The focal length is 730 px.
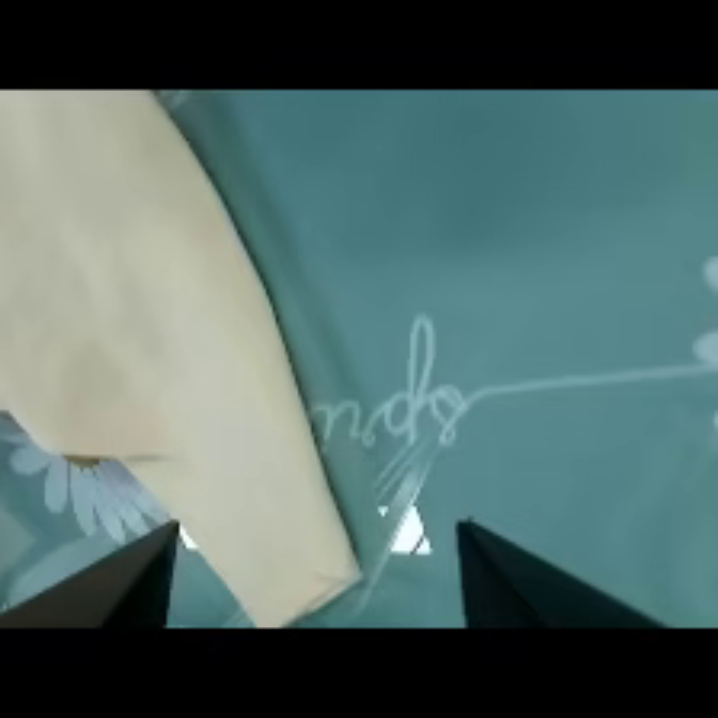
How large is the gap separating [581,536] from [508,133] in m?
0.129

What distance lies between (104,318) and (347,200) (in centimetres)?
12.0

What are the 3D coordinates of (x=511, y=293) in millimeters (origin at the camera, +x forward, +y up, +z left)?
(219, 32, -59)

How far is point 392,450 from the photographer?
26.3cm

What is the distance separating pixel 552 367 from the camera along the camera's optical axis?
0.729ft

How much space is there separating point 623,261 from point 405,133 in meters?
0.072

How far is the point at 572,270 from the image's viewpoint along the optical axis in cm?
20.8

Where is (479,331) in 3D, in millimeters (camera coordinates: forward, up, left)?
(229, 21, -52)

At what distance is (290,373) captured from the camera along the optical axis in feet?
0.874

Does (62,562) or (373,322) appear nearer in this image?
(373,322)

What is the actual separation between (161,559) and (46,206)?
17.3cm

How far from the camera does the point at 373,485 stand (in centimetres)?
27.4

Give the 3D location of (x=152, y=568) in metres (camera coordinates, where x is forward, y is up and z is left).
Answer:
(0.170, -0.039, 0.037)

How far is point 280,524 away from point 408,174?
14.8cm

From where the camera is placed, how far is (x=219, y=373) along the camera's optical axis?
0.912 ft

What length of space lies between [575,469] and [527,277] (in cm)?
6.4

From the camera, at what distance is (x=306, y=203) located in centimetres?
24.0

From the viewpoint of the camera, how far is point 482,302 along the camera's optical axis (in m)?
0.225

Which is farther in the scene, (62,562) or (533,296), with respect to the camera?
(62,562)

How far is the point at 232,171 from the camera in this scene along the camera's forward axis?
248 millimetres

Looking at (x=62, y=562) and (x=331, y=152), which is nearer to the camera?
(x=331, y=152)
